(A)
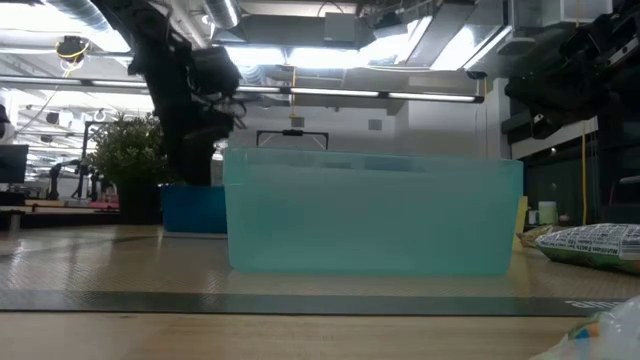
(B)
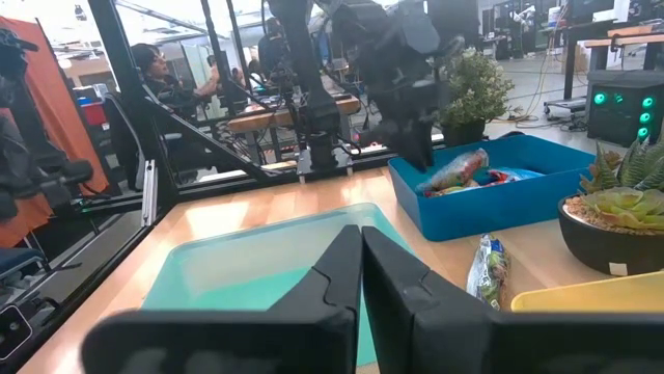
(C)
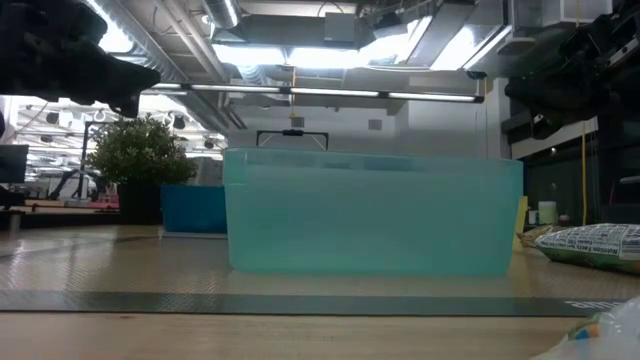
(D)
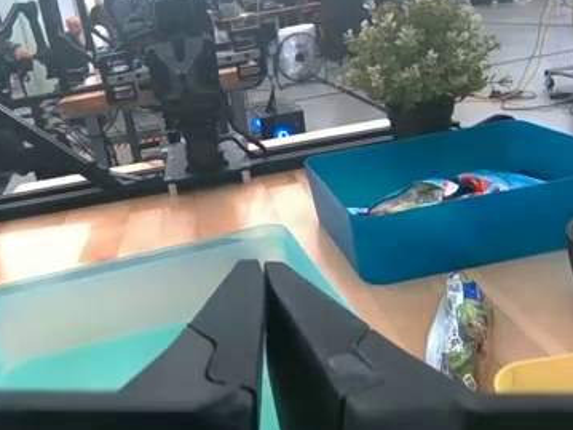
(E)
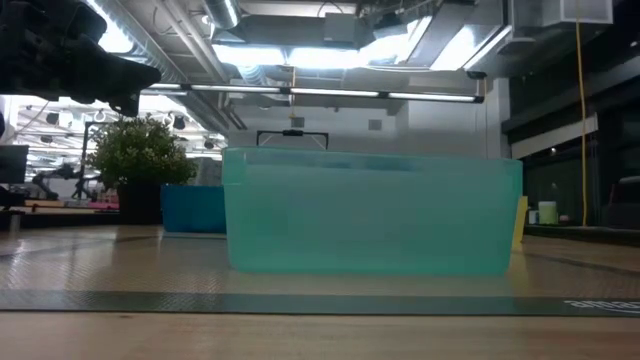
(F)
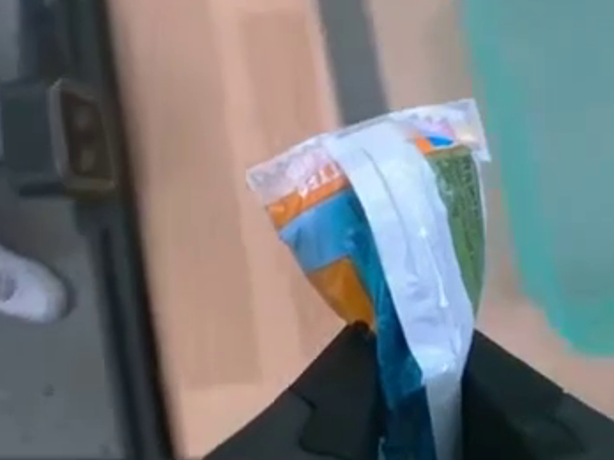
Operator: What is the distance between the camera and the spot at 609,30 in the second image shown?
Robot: Approximately 304.8 centimeters
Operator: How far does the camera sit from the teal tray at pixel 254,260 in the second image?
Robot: Approximately 43.4 centimeters
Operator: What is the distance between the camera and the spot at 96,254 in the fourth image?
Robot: Approximately 58.3 centimeters
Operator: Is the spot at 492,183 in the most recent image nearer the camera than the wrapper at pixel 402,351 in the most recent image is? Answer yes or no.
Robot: No
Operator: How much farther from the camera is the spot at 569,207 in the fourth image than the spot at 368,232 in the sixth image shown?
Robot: 37.7 centimeters
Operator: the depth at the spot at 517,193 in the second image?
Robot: Approximately 42.9 centimeters
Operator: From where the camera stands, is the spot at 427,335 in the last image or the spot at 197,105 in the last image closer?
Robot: The spot at 427,335 in the last image
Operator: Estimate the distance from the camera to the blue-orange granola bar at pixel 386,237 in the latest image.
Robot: Approximately 8.4 centimeters
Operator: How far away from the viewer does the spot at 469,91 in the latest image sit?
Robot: Approximately 27.6 centimeters
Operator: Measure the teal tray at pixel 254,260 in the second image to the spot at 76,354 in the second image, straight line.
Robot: Approximately 20.7 centimeters
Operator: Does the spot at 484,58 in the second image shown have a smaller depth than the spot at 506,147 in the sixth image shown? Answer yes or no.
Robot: No
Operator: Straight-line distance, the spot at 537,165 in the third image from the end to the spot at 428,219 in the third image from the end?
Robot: Approximately 22.9 centimeters
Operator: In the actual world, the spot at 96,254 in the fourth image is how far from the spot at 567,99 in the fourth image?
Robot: Approximately 387.6 centimeters
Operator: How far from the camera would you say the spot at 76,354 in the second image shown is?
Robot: Approximately 35.4 centimeters
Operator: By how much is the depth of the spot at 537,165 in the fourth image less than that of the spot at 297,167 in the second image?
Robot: 18.5 centimeters
